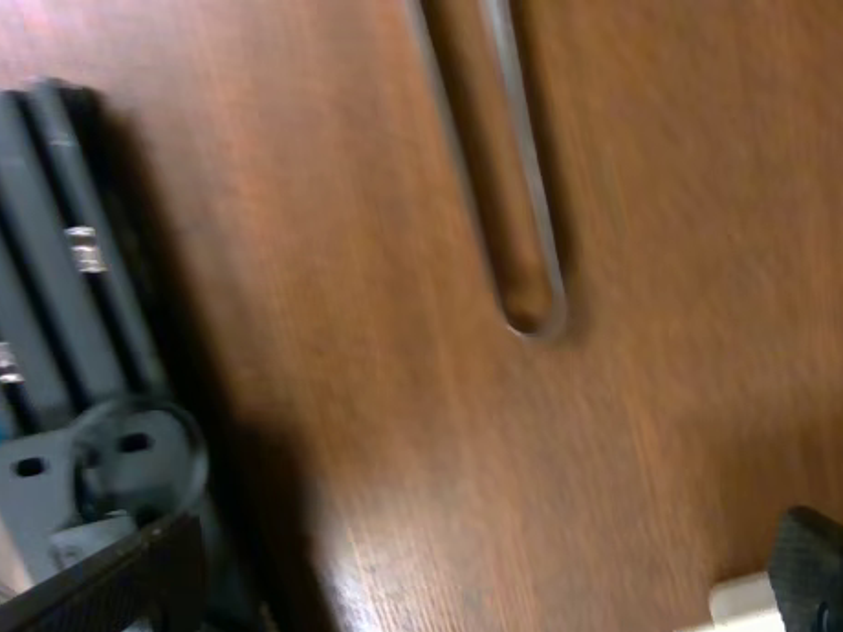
Give the end-effector-frame move to the thin metal utensil at (499, 26), all three parts. Use cm. Leave out the unit. Count right and up and forward as positive.

+0.2, +7.6, +14.2

